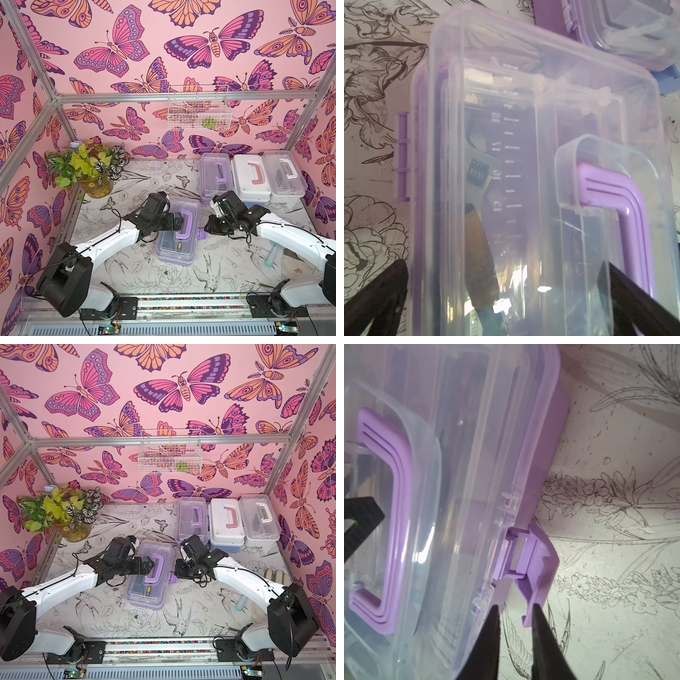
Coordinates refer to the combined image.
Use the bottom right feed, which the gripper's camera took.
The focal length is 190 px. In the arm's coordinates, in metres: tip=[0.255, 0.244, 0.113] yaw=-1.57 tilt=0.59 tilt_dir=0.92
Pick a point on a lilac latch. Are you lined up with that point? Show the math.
Lilac latch: at (530, 559)
Going straight down, the gripper lands at: (539, 585)
Error right in the image ≈ -0.012 m
Error up in the image ≈ 0.011 m
Image right, in the arm's axes = (cos(yaw), sin(yaw)) = (cos(-1.57), sin(-1.57)) = (0.001, -1.000)
Image up, in the arm's axes = (-sin(yaw), cos(yaw)) = (1.000, 0.001)
Move = error right × image right + error up × image up = -0.012 × (0.001, -1.000) + 0.011 × (1.000, 0.001) = (0.011, 0.012) m
New position = tip + move = (0.255, 0.244) + (0.011, 0.012) = (0.266, 0.256) m
Length of the move = √(0.011² + 0.012²) = 0.016 m
Lined up (within 0.02 m)? 0.016 < 0.02, so yes
